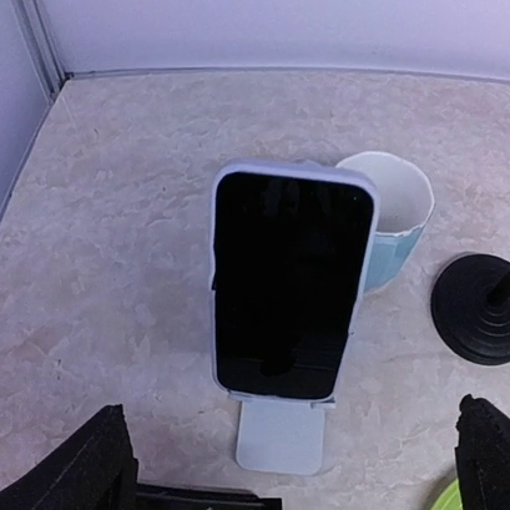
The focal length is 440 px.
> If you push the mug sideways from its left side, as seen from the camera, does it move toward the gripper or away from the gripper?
Away from the gripper
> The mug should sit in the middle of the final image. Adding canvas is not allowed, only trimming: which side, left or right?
Left
